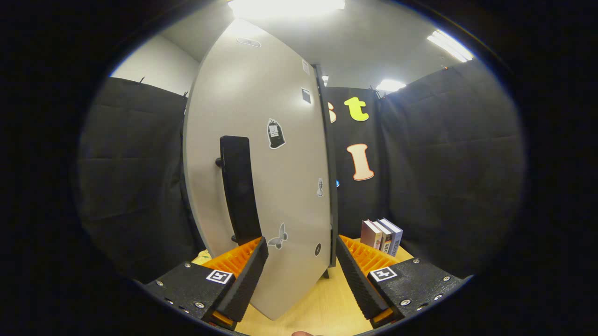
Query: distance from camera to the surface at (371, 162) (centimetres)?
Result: 112.9 centimetres
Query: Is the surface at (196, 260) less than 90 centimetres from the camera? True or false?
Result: True
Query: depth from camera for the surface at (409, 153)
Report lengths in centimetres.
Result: 92.1 centimetres
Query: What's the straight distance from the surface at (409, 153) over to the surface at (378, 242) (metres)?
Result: 0.781 metres
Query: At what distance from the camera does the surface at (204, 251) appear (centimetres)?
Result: 56.5 centimetres
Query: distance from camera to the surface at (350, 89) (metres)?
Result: 1.152 metres
